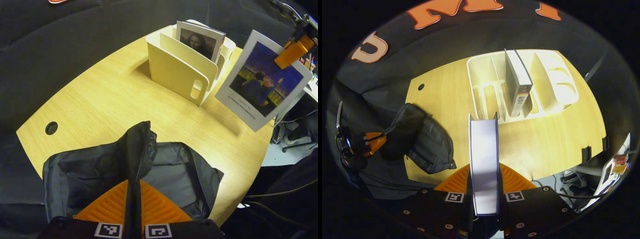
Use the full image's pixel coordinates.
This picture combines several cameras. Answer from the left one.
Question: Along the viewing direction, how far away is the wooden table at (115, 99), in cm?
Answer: Roughly 50.9 centimetres.

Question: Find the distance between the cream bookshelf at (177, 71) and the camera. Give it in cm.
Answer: Roughly 42.9 centimetres.

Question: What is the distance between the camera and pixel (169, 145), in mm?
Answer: Roughly 374 millimetres.

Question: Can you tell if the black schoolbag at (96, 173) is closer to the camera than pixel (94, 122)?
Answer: Yep.

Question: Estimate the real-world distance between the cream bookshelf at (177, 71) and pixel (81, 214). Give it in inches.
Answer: Roughly 17.5 inches.

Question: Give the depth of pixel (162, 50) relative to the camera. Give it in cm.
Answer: Roughly 39.4 centimetres.

